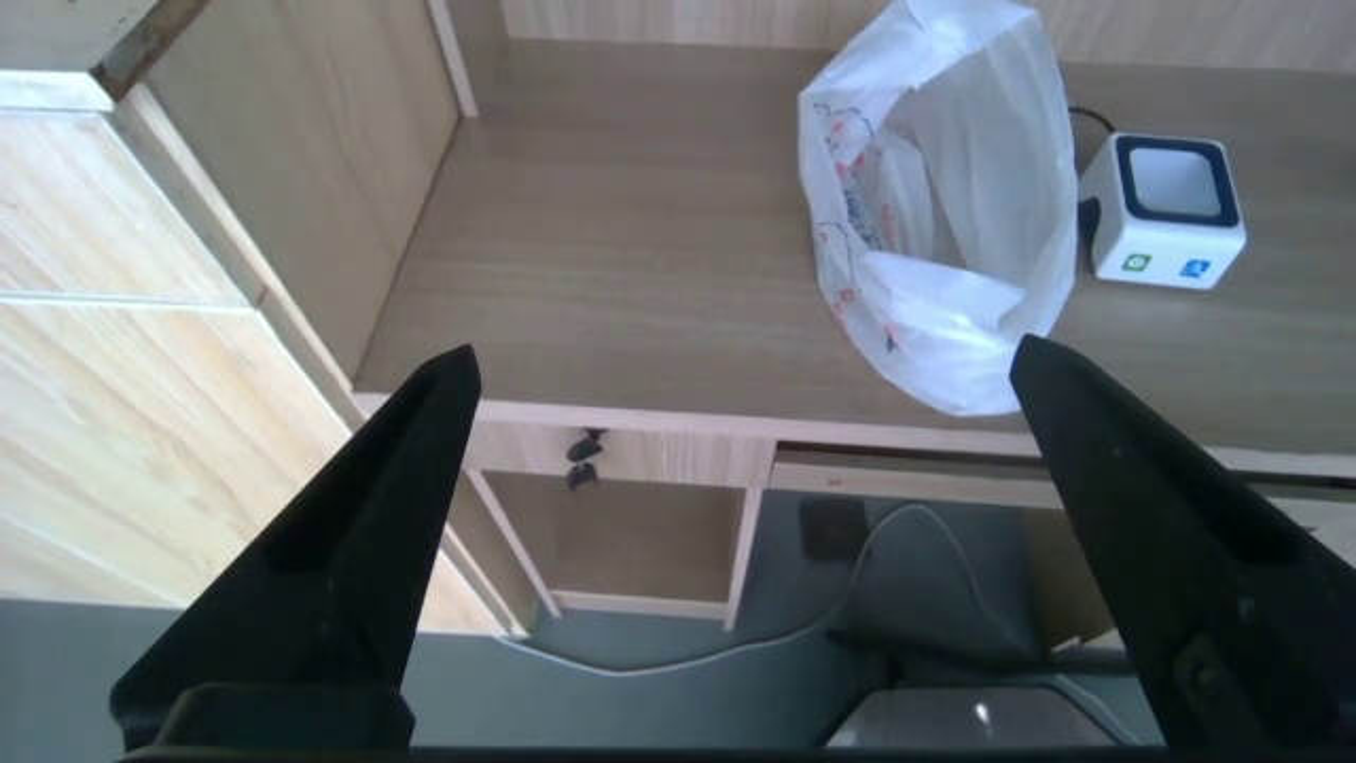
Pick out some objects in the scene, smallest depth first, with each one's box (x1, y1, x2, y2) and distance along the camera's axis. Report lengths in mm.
wooden cabinet: [0, 0, 1356, 636]; 398 mm
white cube device: [1078, 134, 1246, 290]; 551 mm
white plastic bag: [799, 0, 1076, 415]; 623 mm

